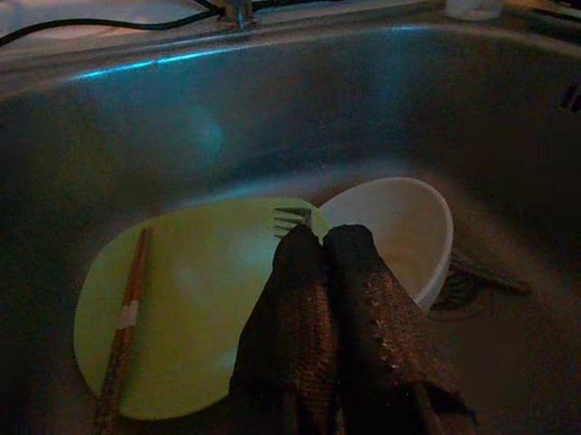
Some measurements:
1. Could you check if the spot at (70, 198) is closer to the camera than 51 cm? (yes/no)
yes
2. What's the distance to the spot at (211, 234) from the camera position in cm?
The depth is 35.2 cm.
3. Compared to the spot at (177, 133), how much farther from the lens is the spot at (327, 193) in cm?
Something like 5.5 cm.
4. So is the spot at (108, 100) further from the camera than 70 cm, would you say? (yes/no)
no
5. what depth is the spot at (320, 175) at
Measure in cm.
It's about 41.1 cm away.
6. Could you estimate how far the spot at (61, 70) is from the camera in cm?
Close to 30.0 cm.
